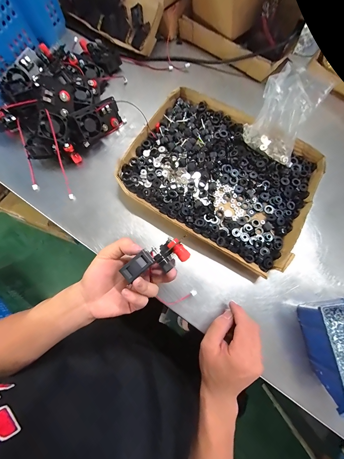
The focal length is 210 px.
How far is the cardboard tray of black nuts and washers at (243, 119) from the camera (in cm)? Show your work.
Edge pixels: (141, 131), (305, 222)
Actual size ≈ 34.0 cm
Apparent size = √((305 − 141)² + (222 − 131)²) = 188 px
Depth = focal length × actual size ÷ apparent size = 210 × 34.0 ÷ 188 = 38.0 cm
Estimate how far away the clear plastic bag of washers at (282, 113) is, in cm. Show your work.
Edge pixels: (303, 67), (257, 151)
Actual size ≈ 15.6 cm
Apparent size = √((303 − 257)² + (151 − 67)²) = 96 px
Depth = focal length × actual size ÷ apparent size = 210 × 15.6 ÷ 96 = 34.1 cm
